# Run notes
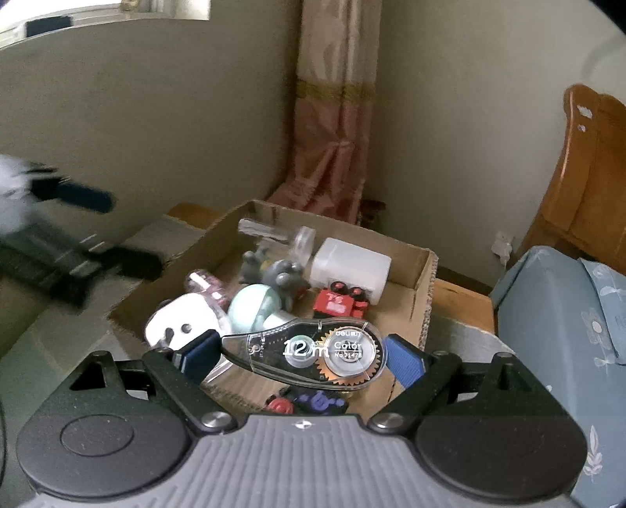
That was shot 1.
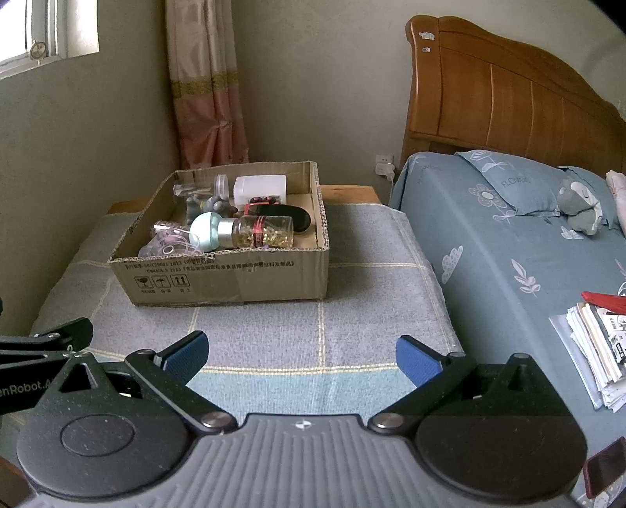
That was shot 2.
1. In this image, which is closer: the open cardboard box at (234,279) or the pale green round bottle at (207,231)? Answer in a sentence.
For the open cardboard box at (234,279) versus the pale green round bottle at (207,231), closer to the camera is the open cardboard box.
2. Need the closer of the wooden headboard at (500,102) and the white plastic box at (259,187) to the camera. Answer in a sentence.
In the depth comparison of the wooden headboard at (500,102) and the white plastic box at (259,187), the closer one is the white plastic box.
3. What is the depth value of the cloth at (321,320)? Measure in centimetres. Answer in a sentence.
The cloth at (321,320) is at a depth of 32.3 cm.
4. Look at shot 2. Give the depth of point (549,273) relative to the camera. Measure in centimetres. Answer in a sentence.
The depth of point (549,273) is 52.9 cm.
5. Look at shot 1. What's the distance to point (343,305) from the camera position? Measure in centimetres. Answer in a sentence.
Looking through the camera, point (343,305) is about 28.8 cm away.
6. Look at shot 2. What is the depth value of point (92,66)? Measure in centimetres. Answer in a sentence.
The z-distance from the camera to point (92,66) is 40.1 cm.
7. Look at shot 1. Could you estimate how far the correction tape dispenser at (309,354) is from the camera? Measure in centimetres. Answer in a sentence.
From the lens, the correction tape dispenser at (309,354) is about 13.2 cm away.
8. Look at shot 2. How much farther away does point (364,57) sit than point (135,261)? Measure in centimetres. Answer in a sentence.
Measured from the camera, point (364,57) sits behind point (135,261) by 68.1 cm.
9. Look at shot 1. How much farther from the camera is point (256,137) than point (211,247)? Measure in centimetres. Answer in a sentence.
Relative to point (211,247), point (256,137) is further back by 40.7 cm.
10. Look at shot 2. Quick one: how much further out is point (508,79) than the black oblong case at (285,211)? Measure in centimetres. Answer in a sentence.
From the viewpoint, point (508,79) is farther than the black oblong case at (285,211) by approximately 43.3 cm.
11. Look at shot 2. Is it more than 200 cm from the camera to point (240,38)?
no
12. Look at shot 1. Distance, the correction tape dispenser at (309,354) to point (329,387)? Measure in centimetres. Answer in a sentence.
As the crow flies, the correction tape dispenser at (309,354) to point (329,387) is 1.8 cm.
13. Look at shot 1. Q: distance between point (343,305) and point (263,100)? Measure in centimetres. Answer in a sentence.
The Euclidean distance from point (343,305) to point (263,100) measures 65.1 cm.
